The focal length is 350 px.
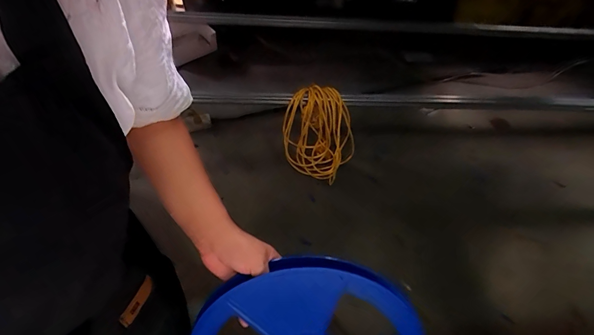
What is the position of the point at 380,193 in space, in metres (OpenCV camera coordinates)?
(0.366, 0.116, 1.530)

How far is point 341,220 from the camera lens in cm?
148.6

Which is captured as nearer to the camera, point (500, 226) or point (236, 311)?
point (236, 311)

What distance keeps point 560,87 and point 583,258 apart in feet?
2.977

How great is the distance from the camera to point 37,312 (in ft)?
0.757

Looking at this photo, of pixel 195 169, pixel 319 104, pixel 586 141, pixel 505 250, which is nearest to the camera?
pixel 195 169

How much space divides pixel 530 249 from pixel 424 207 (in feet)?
1.460

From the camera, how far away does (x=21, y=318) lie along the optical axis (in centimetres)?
22.1

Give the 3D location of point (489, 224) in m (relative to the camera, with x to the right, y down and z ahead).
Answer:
(0.899, 0.266, 1.618)

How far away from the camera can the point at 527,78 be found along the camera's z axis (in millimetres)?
1684

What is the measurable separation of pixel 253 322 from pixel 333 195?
1.093 metres

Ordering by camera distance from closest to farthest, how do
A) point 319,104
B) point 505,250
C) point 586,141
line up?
point 319,104, point 505,250, point 586,141

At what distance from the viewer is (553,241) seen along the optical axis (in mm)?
1407

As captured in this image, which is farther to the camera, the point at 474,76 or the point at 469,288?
the point at 474,76

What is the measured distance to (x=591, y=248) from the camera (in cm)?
134.1

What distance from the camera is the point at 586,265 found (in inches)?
52.86

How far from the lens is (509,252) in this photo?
4.774ft

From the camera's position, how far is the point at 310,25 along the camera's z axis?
197.6 centimetres

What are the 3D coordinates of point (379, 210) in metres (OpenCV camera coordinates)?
(0.355, 0.186, 1.494)

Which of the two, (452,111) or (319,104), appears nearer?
(319,104)

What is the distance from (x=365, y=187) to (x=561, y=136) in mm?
1092

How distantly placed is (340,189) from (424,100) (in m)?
0.505

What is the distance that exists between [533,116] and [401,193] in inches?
26.36
